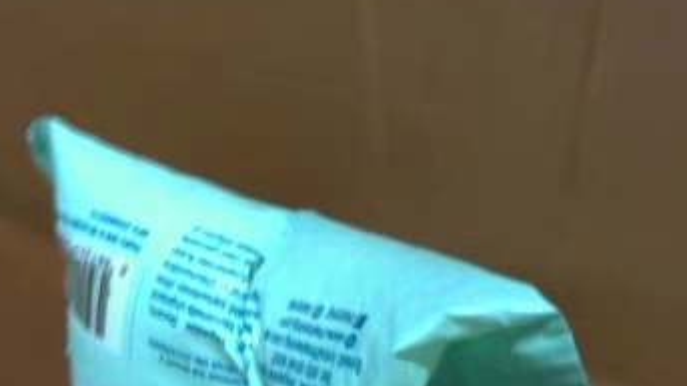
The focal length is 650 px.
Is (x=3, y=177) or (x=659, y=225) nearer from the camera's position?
(x=659, y=225)

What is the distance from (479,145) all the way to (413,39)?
0.088 m

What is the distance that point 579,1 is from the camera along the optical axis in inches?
14.49

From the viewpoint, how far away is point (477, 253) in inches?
20.28

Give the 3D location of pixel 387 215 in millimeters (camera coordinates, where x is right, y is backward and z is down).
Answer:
(36, -532, 18)

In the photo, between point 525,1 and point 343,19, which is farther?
point 343,19

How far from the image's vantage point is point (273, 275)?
0.091 metres

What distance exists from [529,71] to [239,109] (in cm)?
23.6

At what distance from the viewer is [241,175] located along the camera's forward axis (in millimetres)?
579

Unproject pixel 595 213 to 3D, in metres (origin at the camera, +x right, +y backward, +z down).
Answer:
(0.175, -0.449, 0.014)

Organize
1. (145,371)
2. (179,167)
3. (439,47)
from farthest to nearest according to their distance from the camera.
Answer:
(179,167), (439,47), (145,371)

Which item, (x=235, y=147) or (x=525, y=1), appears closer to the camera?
(x=525, y=1)

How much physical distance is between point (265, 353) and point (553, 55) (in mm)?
354

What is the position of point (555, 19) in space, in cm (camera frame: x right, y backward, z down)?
(12.4, -38.0, -10.2)

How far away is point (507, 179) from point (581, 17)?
0.129m

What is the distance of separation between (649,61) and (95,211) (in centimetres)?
35.0

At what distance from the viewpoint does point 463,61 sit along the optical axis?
1.382 feet

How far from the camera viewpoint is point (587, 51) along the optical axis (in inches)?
15.09

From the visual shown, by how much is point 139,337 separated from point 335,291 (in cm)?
3.6

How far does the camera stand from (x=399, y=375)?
7.5cm

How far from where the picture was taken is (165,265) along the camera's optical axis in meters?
0.100

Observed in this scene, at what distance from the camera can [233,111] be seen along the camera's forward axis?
1.751 ft

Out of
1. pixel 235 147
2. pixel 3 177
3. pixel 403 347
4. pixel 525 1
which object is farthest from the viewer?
pixel 3 177
